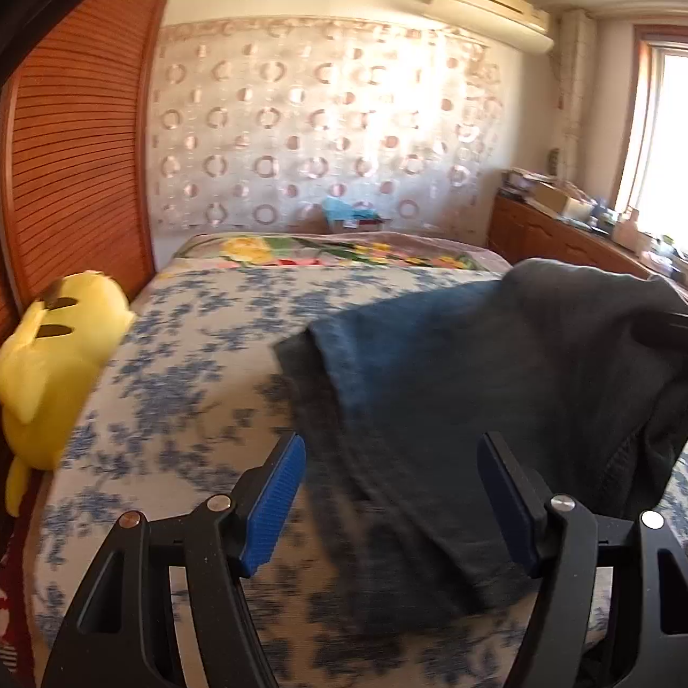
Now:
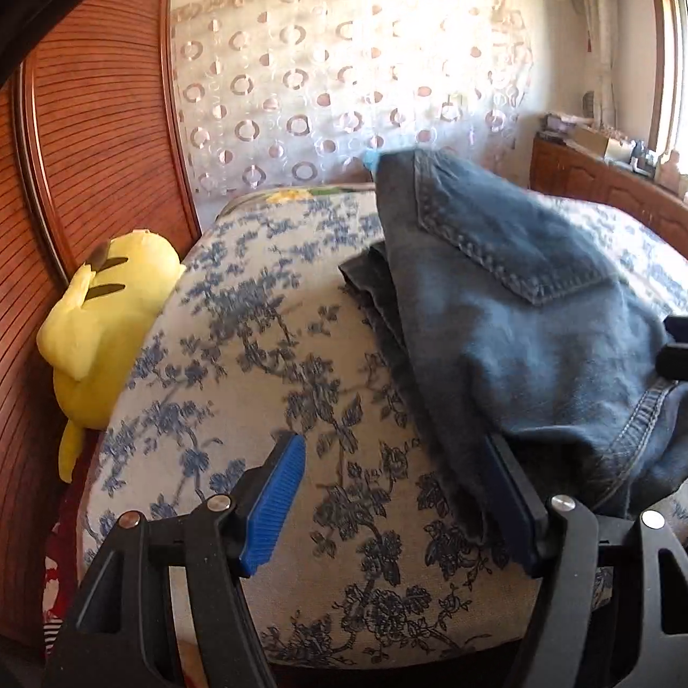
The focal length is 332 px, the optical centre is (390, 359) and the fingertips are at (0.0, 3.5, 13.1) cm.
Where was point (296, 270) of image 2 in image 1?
[220, 361]
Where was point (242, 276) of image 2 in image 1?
[170, 359]
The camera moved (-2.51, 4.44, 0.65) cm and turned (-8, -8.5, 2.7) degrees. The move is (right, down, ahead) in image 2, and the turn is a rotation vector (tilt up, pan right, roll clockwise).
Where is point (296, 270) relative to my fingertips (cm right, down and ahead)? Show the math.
In image 1: (220, 361)
Lens distortion: too large to triangulate
Estimated depth: about 25.9 cm
Right of the camera: about -7.8 cm
Down from the camera: about -7.3 cm
From the fingertips = (right, down, depth) - fingertips = (-7.8, -7.3, 25.9) - (0.0, 3.5, 13.1) = (-7.8, -10.8, 12.8) cm
Between the fingers? no
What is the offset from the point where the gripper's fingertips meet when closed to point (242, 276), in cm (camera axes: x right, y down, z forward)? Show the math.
In image 1: (170, 359)
Lens distortion: too large to triangulate
Estimated depth: about 25.7 cm
Right of the camera: about -12.7 cm
Down from the camera: about -7.1 cm
From the fingertips = (right, down, depth) - fingertips = (-12.7, -7.1, 25.7) - (0.0, 3.5, 13.1) = (-12.7, -10.6, 12.6) cm
Between the fingers? no
